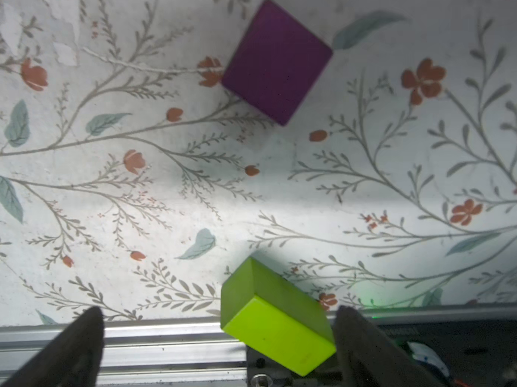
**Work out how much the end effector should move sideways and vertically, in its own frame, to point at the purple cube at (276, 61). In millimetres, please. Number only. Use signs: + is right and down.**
(17, -83)

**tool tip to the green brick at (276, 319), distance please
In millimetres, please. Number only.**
50

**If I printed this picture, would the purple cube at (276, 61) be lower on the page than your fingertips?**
no

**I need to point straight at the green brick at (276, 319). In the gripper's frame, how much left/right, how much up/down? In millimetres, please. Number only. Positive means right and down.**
(27, 34)

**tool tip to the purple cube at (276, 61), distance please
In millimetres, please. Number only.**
90

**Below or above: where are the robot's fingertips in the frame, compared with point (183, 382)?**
above

